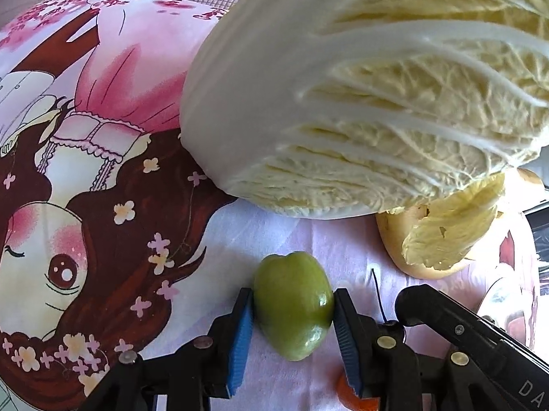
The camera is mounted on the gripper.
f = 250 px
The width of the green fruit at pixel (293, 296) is 3.6 centimetres.
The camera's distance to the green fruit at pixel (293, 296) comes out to 10.3 centimetres.
